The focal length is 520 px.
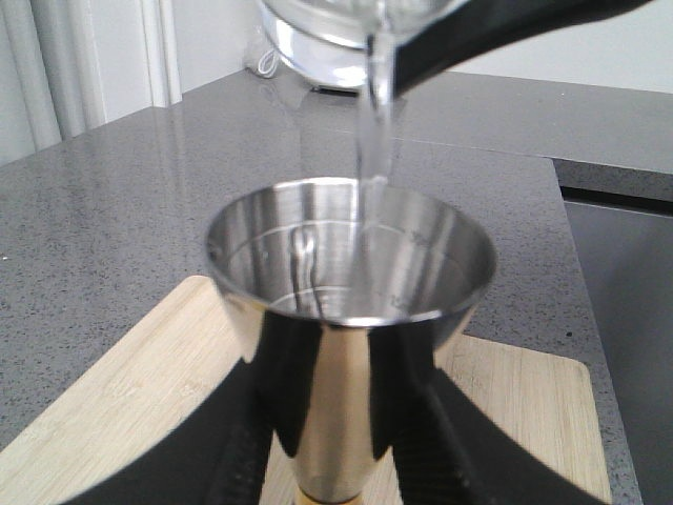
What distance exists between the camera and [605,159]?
732mm

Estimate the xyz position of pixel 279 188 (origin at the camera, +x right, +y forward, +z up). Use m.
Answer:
(-0.011, 0.097, 0.008)

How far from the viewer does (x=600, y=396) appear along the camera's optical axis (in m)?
0.316

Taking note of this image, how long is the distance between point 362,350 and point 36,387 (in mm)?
304

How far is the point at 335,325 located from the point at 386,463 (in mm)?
213

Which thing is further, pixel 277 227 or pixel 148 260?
pixel 148 260

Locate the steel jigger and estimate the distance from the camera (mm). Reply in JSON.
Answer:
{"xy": [352, 276], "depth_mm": 107}

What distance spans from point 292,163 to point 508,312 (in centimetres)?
35.1

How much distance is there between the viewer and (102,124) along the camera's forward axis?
0.748 m

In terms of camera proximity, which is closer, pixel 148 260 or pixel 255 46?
pixel 148 260

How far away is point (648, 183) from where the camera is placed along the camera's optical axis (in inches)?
27.92

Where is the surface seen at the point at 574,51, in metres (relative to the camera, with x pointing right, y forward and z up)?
(0.536, 1.182, 0.407)

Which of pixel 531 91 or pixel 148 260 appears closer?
pixel 148 260

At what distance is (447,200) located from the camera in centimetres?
57.7

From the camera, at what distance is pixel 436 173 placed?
0.652 meters

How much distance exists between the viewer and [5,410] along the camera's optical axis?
0.286 metres

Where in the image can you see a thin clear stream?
(378, 138)

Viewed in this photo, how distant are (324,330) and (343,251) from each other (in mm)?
43

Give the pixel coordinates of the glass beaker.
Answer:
(327, 32)

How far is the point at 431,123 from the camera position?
2.805 feet
